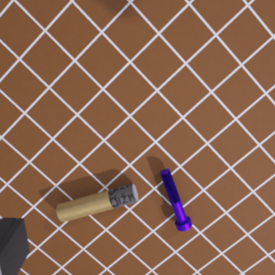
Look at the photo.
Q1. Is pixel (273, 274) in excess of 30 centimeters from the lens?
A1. Nope.

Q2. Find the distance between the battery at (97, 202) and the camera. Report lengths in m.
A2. About 0.180 meters.

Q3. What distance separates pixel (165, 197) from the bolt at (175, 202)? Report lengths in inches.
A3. About 0.3 inches.

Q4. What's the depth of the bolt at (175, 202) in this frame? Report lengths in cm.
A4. About 18.1 centimeters.

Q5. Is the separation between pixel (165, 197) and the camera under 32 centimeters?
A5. Yep.

